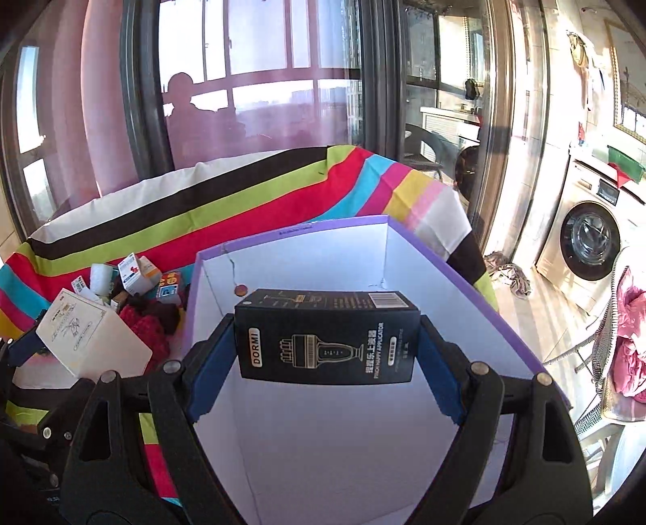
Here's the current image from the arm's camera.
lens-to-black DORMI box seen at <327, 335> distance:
10.1 cm.
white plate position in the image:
No white plate in this image.
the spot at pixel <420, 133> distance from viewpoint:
208.4 cm.
